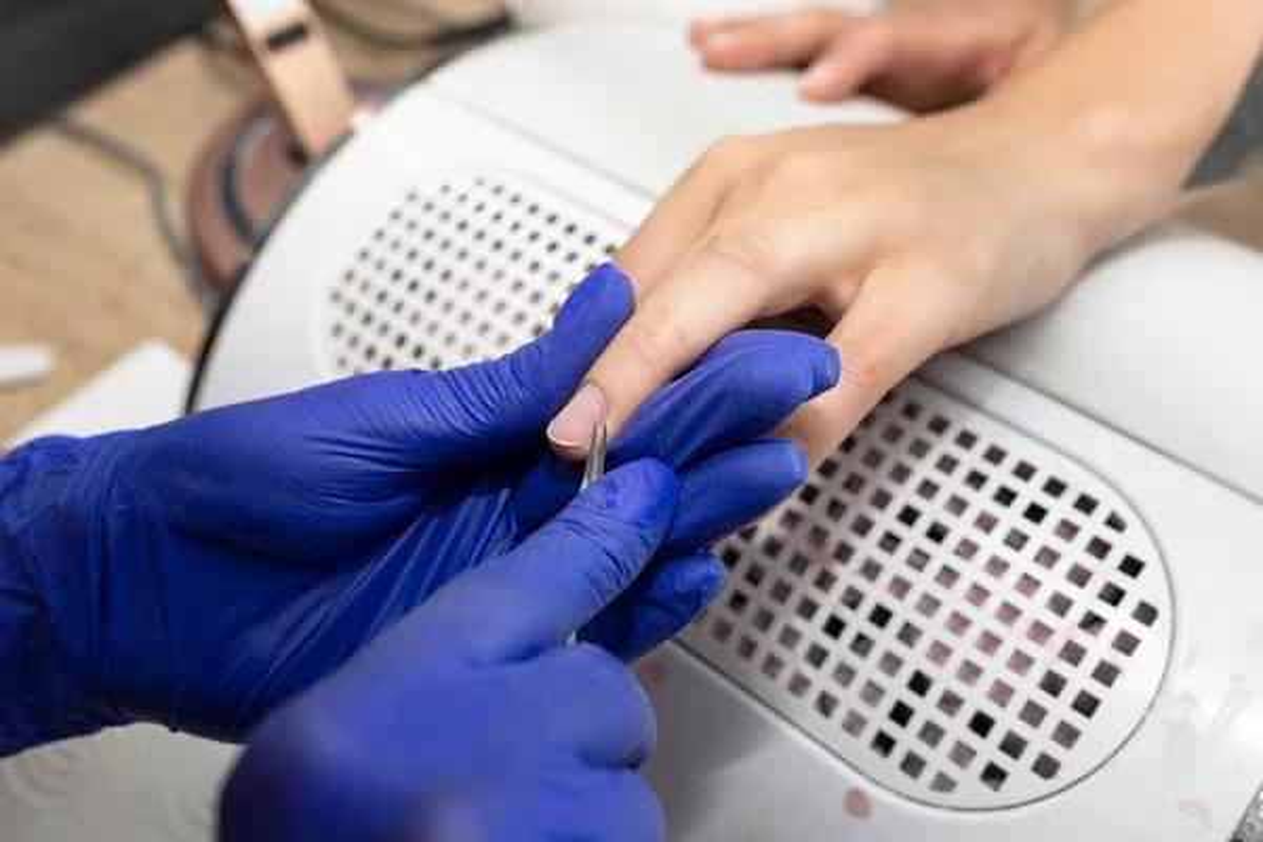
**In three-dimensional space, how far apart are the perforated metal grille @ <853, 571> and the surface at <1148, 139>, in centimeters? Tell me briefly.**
The estimated distance from the surface at <1148, 139> to the perforated metal grille @ <853, 571> is 14 cm.

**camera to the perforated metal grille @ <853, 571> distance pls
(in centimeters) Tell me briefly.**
The perforated metal grille @ <853, 571> sits 33 cm from the camera.

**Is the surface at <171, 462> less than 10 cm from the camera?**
No

